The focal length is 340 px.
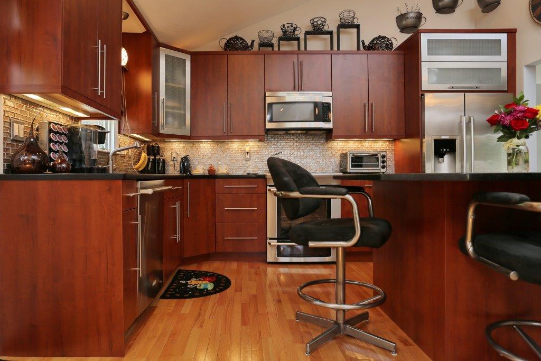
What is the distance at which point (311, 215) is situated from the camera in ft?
11.6

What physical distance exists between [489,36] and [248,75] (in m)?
2.63

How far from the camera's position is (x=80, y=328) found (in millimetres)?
1597

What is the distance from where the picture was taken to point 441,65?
3576 millimetres

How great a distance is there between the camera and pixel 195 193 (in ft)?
11.6

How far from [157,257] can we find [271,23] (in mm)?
3327

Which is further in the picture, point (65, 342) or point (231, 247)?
point (231, 247)

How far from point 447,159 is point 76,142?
345cm

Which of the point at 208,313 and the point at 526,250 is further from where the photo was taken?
the point at 208,313

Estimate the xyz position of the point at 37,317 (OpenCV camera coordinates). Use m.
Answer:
(-1.09, 0.65, 1.58)

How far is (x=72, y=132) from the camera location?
6.97 feet

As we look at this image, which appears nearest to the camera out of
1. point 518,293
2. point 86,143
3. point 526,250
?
point 526,250

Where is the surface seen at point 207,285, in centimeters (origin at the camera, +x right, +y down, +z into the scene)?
(-50, 84, 270)

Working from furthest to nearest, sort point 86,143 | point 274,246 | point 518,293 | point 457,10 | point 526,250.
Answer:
point 457,10 > point 274,246 > point 86,143 > point 518,293 > point 526,250

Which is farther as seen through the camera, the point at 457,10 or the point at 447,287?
the point at 457,10

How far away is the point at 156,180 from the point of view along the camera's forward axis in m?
2.25

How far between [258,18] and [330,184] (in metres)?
2.33

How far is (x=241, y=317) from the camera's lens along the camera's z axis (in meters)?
2.07

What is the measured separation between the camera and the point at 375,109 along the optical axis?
3.93m

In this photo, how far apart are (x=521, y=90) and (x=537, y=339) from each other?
3.06 metres

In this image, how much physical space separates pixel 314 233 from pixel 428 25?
3.98m

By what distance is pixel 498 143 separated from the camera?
3.53 meters

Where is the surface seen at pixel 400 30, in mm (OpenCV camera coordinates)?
(1483, -1715, 3852)
